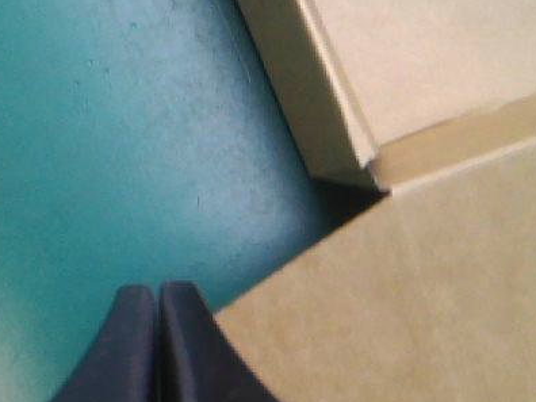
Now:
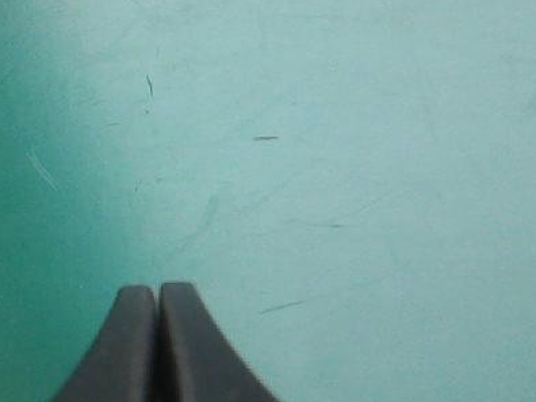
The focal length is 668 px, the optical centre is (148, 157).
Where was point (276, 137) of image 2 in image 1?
out of view
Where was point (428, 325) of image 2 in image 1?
out of view
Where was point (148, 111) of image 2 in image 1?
hidden
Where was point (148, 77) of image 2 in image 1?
hidden
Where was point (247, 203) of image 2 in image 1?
out of view
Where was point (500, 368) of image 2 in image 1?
out of view
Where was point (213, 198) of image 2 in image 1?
out of view
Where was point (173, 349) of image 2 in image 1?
on the gripper
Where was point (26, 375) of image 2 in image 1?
out of view
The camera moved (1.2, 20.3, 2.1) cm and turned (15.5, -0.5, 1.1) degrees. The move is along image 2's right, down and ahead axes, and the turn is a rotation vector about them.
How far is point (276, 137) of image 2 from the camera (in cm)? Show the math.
Match in image 1: out of view, so can't triangulate
Depth ≈ 25.1 cm
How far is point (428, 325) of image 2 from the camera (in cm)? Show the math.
Match in image 1: out of view, so can't triangulate
Depth ≈ 21.8 cm
